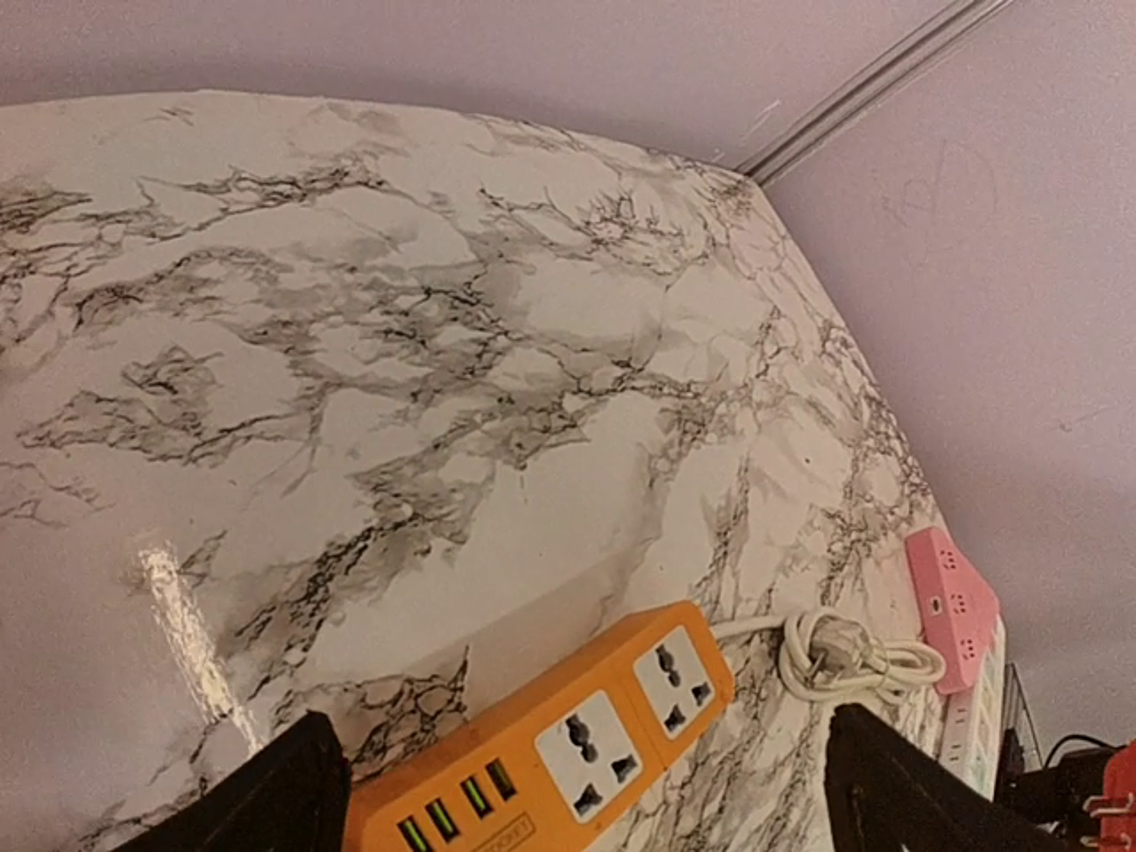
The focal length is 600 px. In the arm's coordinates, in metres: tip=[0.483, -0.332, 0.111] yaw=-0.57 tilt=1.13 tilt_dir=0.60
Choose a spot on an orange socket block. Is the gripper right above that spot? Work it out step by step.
Orange socket block: pixel (483, 790)
Going straight down, the gripper lands at: (376, 750)
Gap right in the image: about 0.020 m
Gap up in the image: about -0.010 m
Image right, in the arm's axes = (cos(yaw), sin(yaw)) = (cos(-0.57), sin(-0.57)) = (0.842, -0.540)
Image up, in the arm's axes = (-sin(yaw), cos(yaw)) = (0.540, 0.842)
Move = gap right * image right + gap up * image up = 0.020 * (0.842, -0.540) + (-0.010) * (0.540, 0.842) = (0.011, -0.019) m
Goal = tip + move = (0.483, -0.332) + (0.011, -0.019) = (0.494, -0.351) m
Length of the move = sqrt(0.011^2 + (-0.019)^2) = 0.022 m
Lined up (within 0.02 m)? 0.022 >= 0.02, so no
